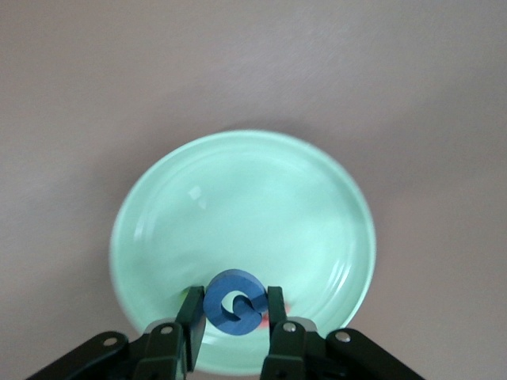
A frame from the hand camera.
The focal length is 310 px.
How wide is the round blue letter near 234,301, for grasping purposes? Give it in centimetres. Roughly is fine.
about 3 centimetres
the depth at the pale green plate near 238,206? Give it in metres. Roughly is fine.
about 0.24 metres
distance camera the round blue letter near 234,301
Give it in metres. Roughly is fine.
about 0.15 metres
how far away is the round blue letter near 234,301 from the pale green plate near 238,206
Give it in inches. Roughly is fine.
about 4 inches
